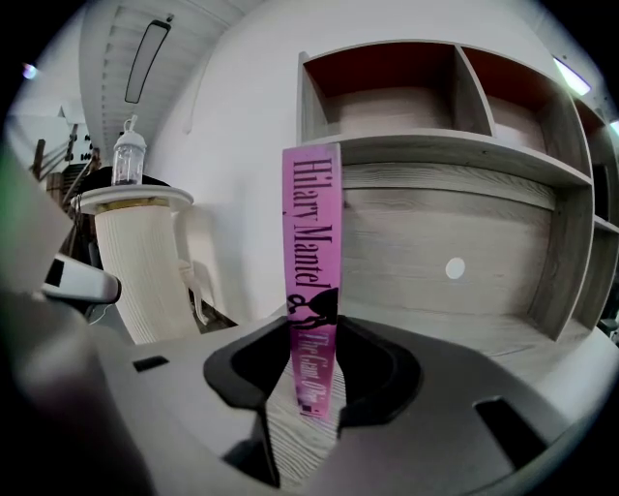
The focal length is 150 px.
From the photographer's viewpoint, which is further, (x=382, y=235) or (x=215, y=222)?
(x=215, y=222)

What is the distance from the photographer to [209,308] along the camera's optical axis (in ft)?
2.869

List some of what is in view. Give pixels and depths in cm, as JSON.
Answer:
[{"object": "pink book", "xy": [311, 243], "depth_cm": 8.1}]

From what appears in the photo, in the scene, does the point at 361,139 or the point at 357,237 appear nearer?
the point at 361,139

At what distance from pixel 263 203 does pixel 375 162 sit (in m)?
0.353

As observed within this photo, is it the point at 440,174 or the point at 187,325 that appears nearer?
the point at 440,174

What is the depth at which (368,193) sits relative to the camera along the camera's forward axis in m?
0.310

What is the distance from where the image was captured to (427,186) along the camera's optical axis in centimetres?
24.4

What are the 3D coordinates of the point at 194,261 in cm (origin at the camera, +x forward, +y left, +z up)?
(84.5, 81.2, -9.4)

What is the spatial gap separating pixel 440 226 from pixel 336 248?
314 millimetres

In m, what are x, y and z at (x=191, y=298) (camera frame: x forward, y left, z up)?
(0.862, 0.889, -0.376)

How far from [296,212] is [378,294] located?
13.54 inches

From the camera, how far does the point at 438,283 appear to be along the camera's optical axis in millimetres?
273

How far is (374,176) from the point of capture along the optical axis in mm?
287

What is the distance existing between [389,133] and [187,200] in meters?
0.725

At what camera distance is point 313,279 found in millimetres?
84

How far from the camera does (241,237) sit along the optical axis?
545mm

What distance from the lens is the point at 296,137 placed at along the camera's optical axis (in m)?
0.223
